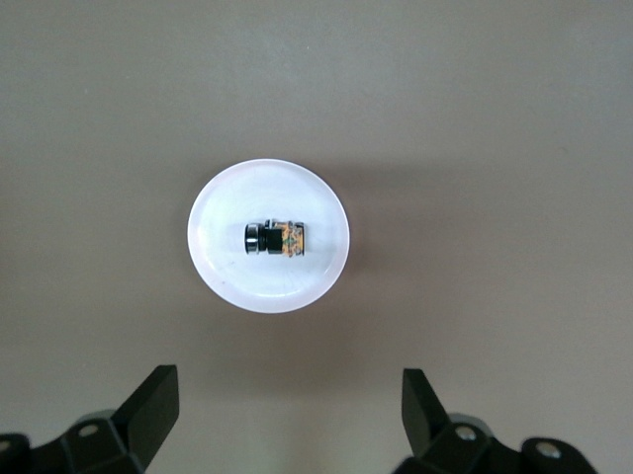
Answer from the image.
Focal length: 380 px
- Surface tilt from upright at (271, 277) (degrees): 90°
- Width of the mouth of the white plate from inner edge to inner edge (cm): 17.5 centimetres
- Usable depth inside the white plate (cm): 1.7 centimetres
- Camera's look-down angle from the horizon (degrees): 73°
